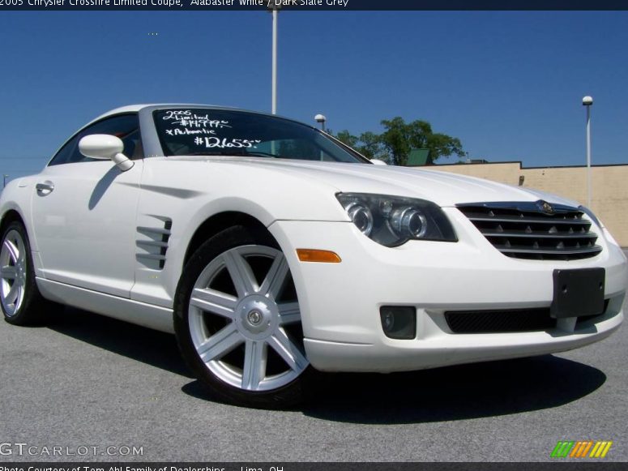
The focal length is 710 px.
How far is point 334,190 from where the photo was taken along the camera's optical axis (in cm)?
282

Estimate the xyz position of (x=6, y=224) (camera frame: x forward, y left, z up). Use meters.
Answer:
(5.36, 2.34, 0.09)

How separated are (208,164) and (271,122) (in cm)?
128

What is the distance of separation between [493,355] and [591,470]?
593mm

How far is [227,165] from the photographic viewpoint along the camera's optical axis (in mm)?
3279

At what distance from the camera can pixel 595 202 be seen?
99.2ft

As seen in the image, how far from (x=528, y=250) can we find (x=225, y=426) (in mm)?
1419

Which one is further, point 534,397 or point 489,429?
point 534,397

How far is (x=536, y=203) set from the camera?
3142mm

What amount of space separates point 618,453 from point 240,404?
1483 mm

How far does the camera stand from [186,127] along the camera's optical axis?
4.10 meters

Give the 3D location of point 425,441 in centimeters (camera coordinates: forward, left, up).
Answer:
(261, -41, -76)

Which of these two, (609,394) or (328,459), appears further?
(609,394)

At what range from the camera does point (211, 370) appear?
309cm

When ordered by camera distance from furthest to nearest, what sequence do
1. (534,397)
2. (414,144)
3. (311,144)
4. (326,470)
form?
(414,144) > (311,144) > (534,397) > (326,470)

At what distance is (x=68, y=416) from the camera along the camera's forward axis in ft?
9.51

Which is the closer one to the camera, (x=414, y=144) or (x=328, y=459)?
(x=328, y=459)

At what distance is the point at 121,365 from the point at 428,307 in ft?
6.41

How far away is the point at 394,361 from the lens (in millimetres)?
2699

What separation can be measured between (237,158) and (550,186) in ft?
94.7

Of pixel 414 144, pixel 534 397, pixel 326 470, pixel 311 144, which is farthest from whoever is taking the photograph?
pixel 414 144

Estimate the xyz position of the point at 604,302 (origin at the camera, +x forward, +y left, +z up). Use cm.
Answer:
(330, -136, -31)

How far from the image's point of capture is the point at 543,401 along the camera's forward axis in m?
3.18
